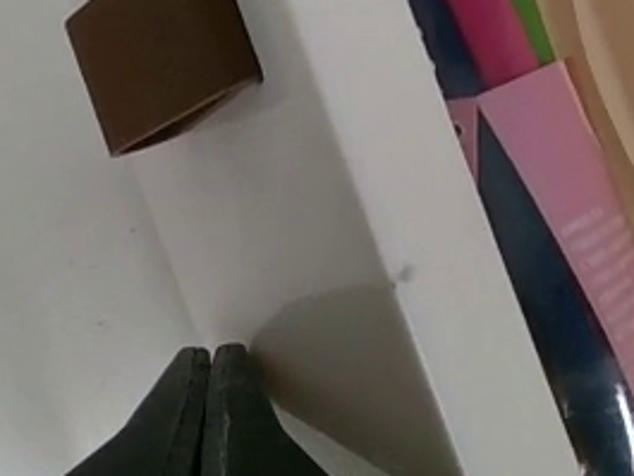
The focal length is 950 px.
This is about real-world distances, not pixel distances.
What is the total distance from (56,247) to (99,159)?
0.034 m

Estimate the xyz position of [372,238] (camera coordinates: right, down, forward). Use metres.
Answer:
(0.005, 0.000, 0.092)

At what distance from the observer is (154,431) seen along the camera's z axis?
10.4cm

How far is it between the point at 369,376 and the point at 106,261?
0.226m

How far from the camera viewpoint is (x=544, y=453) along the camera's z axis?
96mm

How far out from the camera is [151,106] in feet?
0.372

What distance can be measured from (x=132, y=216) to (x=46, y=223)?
30 millimetres

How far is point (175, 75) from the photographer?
10.8 cm

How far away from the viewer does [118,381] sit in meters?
0.314

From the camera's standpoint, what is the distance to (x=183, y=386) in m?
0.121

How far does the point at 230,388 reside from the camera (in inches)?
4.72

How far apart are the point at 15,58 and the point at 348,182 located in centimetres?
24.7

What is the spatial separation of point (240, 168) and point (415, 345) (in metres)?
0.035

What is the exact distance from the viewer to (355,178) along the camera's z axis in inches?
3.62

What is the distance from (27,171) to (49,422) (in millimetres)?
83

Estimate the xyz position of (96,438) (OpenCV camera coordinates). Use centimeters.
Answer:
(-7.3, 6.7, 30.9)

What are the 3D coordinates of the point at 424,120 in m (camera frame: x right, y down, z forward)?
(0.011, -0.012, 0.095)

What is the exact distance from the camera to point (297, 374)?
0.403 ft

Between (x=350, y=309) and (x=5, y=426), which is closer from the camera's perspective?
(x=350, y=309)

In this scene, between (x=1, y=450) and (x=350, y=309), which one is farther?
(x=1, y=450)
